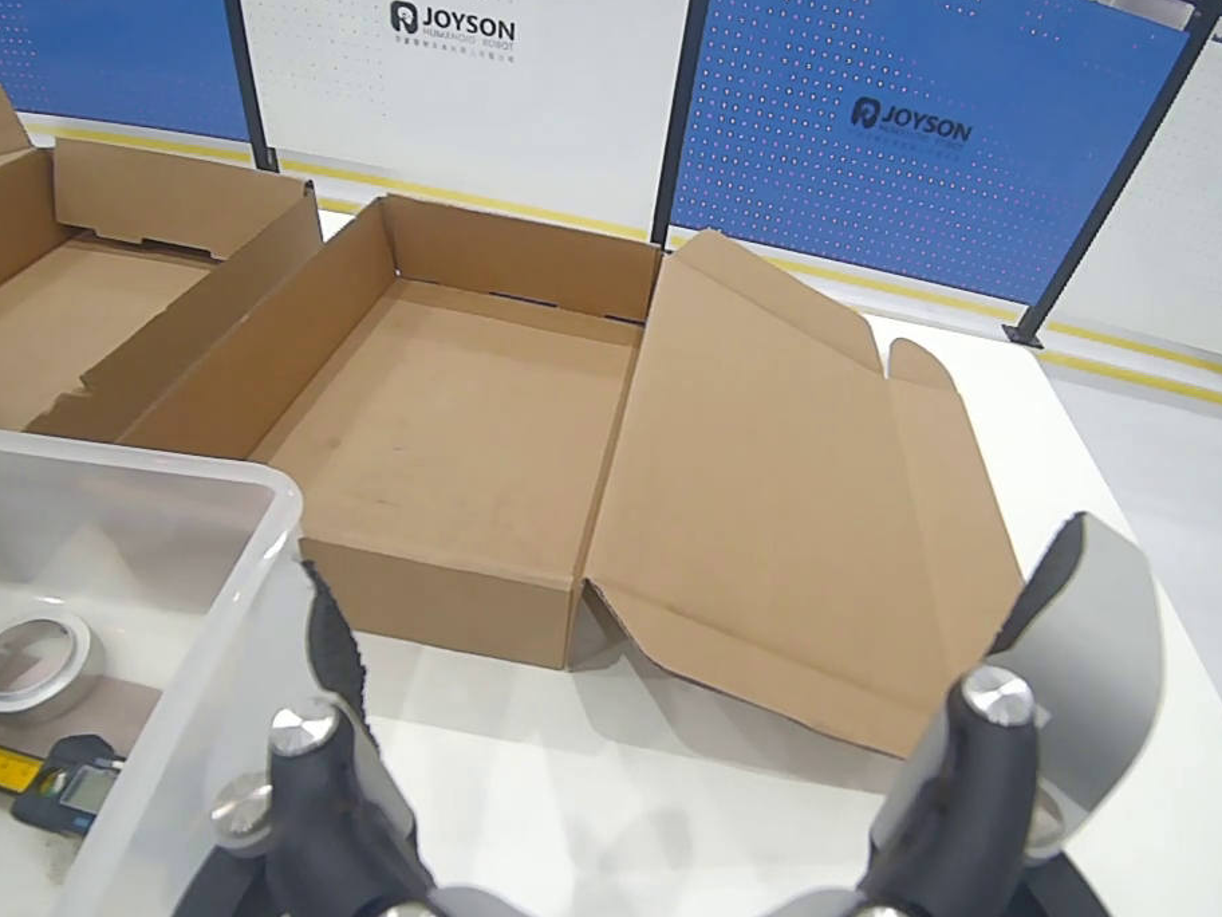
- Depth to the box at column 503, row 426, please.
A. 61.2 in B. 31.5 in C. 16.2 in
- C. 16.2 in
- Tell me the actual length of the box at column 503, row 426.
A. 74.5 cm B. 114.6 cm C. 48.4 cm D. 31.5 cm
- C. 48.4 cm
